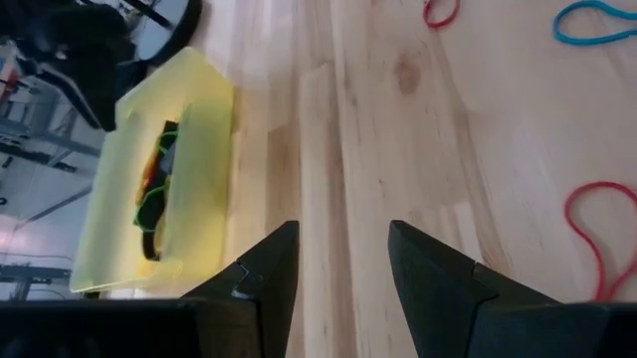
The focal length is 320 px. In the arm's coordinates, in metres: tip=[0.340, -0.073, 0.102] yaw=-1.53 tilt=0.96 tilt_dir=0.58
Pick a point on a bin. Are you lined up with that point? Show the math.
Bin: at (189, 129)
Going straight down, the gripper lands at: (450, 277)
Gap right in the picture ≈ -0.213 m
Gap up in the picture ≈ 0.155 m
Picture right, in the arm's axes = (cos(yaw), sin(yaw)) = (cos(-1.53), sin(-1.53)) = (0.041, -0.999)
Picture up, in the arm's axes = (-sin(yaw), cos(yaw)) = (0.999, 0.041)
Move = gap right × picture right + gap up × picture up = -0.213 × (0.041, -0.999) + 0.155 × (0.999, 0.041) = (0.146, 0.219) m
Target = tip + move = (0.340, -0.073) + (0.146, 0.219) = (0.486, 0.146) m
Length of the move = √(0.146² + 0.219²) = 0.263 m
Lined up (within 0.02 m)? 0.263 ≥ 0.02, so no
